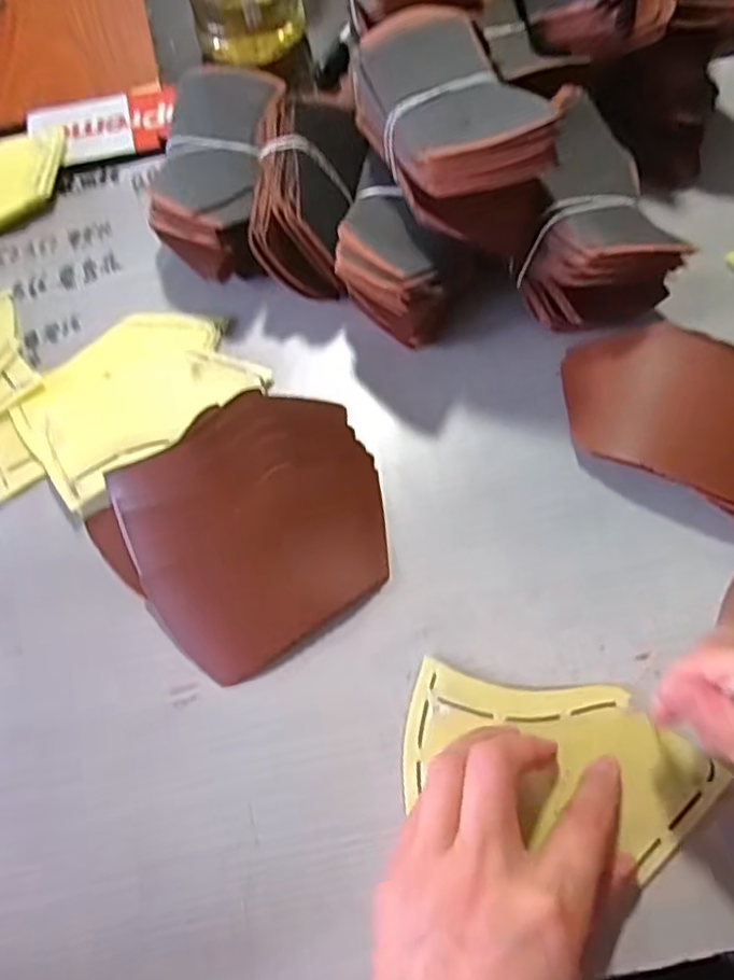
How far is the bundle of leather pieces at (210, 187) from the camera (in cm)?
46.9
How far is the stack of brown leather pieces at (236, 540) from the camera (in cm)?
36.9
